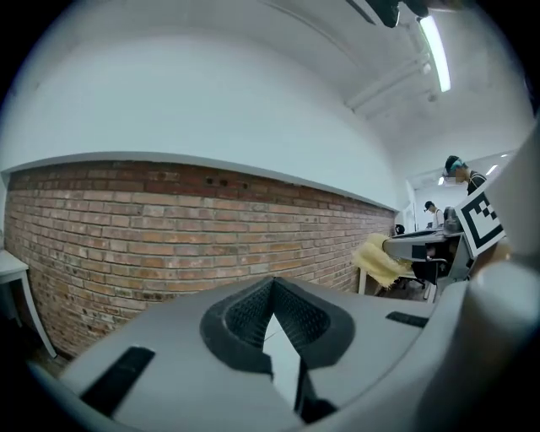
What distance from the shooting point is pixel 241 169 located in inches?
23.63

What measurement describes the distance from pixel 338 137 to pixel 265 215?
3.346ft

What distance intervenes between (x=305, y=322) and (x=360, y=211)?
156.7cm

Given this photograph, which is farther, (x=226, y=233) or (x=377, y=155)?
(x=377, y=155)

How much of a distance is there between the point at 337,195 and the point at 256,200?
30.77 inches

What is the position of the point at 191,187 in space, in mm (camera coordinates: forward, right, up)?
(560, -389, 130)

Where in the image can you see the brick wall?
(126, 228)

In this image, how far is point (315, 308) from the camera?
6.2cm

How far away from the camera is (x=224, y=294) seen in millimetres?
75

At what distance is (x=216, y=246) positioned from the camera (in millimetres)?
587

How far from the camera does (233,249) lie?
62.3cm

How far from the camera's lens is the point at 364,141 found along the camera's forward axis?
4.435ft

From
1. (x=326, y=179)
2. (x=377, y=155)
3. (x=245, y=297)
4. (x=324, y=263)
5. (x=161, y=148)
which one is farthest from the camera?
(x=377, y=155)

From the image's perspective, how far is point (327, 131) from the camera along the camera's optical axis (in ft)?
3.025

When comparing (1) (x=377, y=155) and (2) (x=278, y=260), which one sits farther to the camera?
(1) (x=377, y=155)

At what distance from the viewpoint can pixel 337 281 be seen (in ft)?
3.203

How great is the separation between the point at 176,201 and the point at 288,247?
66.5 centimetres

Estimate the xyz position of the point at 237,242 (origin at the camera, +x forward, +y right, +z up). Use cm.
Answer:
(63.7, -17.5, -14.7)
